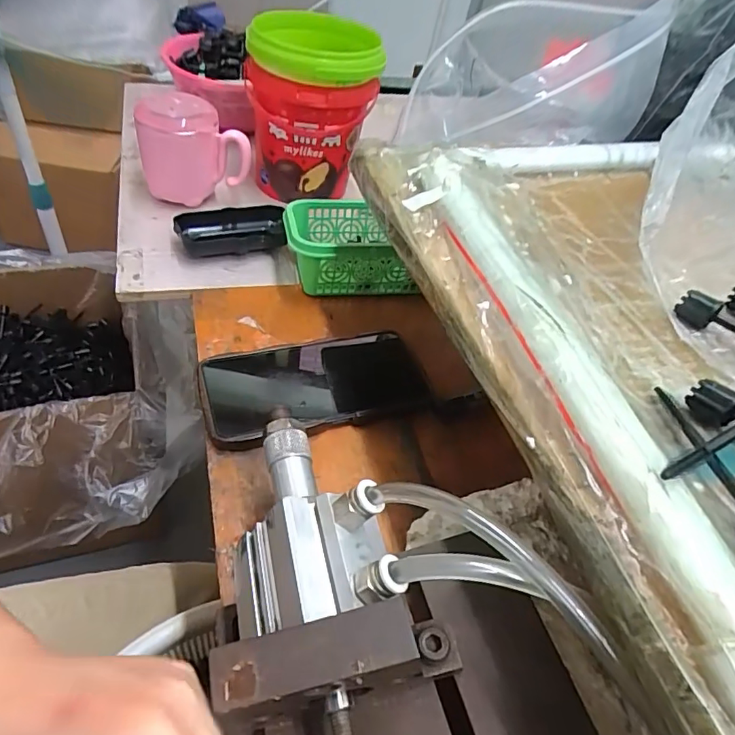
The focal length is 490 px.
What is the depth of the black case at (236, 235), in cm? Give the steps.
Endpoints: (177, 235), (285, 227)
True span ≈ 10.6 cm
Span in the image = √((285 − 177)² + (235 − 227)²) = 108 px
Distance from the camera = focal length × true span ÷ span in the image = 490 × 10.6 ÷ 108 = 48.1 cm
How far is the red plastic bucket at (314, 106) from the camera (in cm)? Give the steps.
Endpoints: (314, 11), (314, 199)
True span ≈ 20.2 cm
Span in the image = 199 − 11 = 188 px
Distance from the camera = focal length × true span ÷ span in the image = 490 × 20.2 ÷ 188 = 52.6 cm
